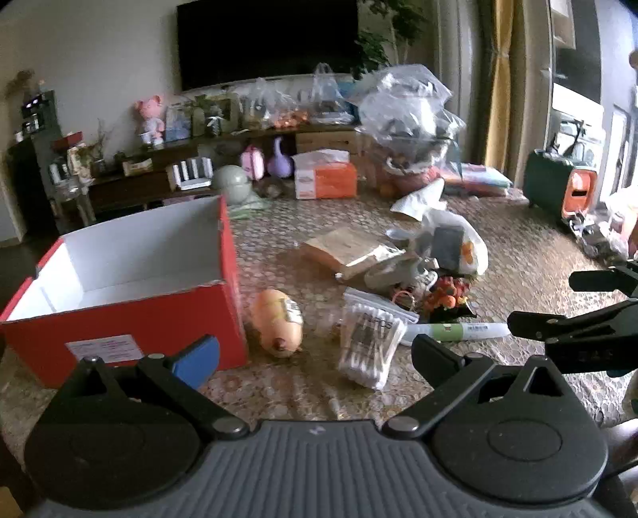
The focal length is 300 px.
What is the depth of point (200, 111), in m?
1.74
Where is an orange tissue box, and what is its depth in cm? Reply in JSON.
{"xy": [325, 179], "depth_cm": 61.6}
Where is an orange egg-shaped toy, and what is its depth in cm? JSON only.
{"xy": [276, 323], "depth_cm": 27.6}
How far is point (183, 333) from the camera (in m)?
0.24
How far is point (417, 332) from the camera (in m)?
0.29
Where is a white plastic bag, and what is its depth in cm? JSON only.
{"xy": [476, 240], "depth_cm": 38.6}
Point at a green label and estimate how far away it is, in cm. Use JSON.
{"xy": [458, 330], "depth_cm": 28.6}
